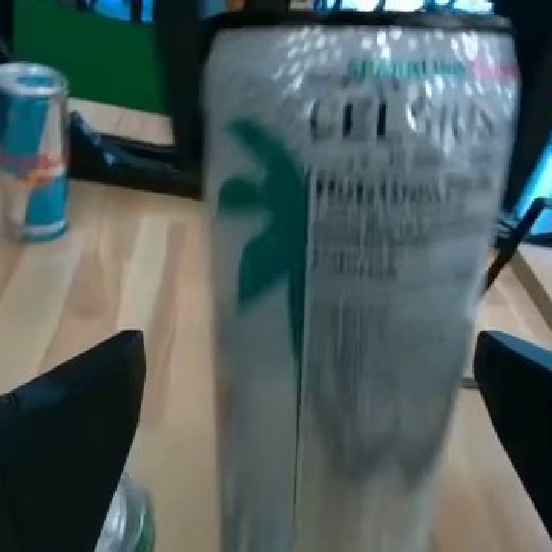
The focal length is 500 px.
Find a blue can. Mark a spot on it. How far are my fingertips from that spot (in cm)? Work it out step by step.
Where the fingertips would meet: pixel (325, 361), depth ≈ 10.9 cm
Blue can: pixel (28, 86), depth ≈ 35.0 cm
Ahead = object depth − fingertip depth = 35.0 − 10.9 = 24.1 cm
Right of the fingertips ≈ -18.5 cm
Down from the fingertips ≈ -15.2 cm
Distance = √(ahead² + right² + down²) = √(24.1² + (-18.5)² + (-15.2)²) = 34.0 cm
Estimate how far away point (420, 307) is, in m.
0.080
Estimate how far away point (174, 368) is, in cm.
36.2
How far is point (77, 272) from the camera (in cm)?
41.1
